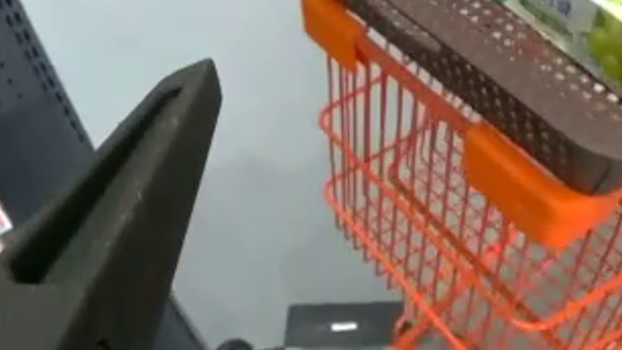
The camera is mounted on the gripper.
Q: So how far away from us is the spot at pixel (301,263) in this picture?
(A) 1.30 m (B) 1.89 m
A: A
Q: From the spot at pixel (242,222), how far is the spot at pixel (94,206)?
(A) 0.67 m (B) 1.28 m (C) 4.64 m (D) 2.44 m
A: B
Q: Tell me the distance between the camera and the spot at pixel (90,259).
(A) 0.09 m (B) 0.35 m (C) 0.17 m
A: A
Q: What's the z-distance of the spot at pixel (224,283) from the camera?
(A) 0.55 m (B) 1.30 m (C) 0.85 m
A: B
Q: Roughly how far is the spot at pixel (610,29) from the spot at pixel (224,283) in the actual scene?
(A) 1.52 m (B) 3.29 m (C) 2.24 m (D) 1.04 m
A: D
Q: In terms of distance from the camera, does the spot at pixel (94,206) exceed the spot at pixel (226,255)?
(A) Yes (B) No
A: B
Q: How far is the spot at pixel (226,255) located from the spot at pixel (301,263)?
(A) 0.07 m (B) 0.30 m (C) 0.15 m
A: C
